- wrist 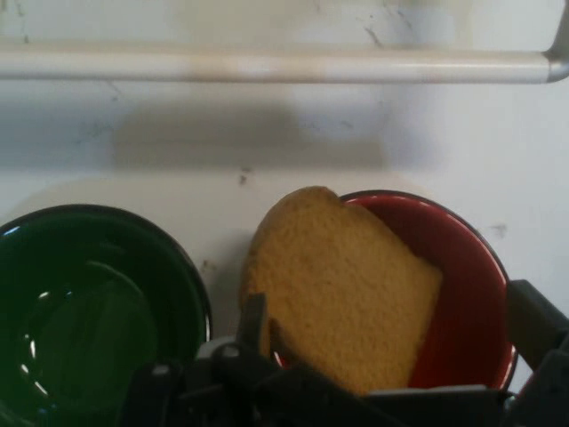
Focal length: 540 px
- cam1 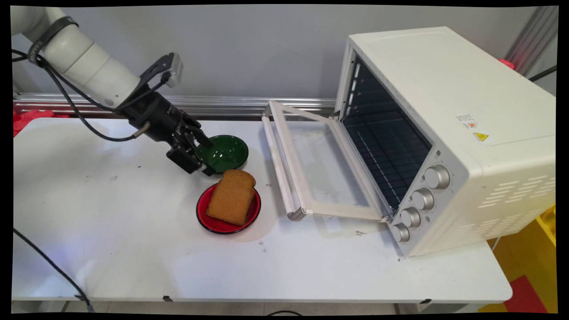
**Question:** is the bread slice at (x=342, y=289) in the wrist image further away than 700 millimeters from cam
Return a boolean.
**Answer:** false

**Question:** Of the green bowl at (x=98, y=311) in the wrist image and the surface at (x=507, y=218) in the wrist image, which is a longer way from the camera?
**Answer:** the surface at (x=507, y=218) in the wrist image

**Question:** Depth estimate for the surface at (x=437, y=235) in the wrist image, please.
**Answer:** 351 millimeters

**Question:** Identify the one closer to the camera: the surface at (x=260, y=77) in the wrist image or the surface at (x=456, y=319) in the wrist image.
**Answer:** the surface at (x=260, y=77) in the wrist image

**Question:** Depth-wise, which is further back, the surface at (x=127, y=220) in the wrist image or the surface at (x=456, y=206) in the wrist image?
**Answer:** the surface at (x=456, y=206) in the wrist image

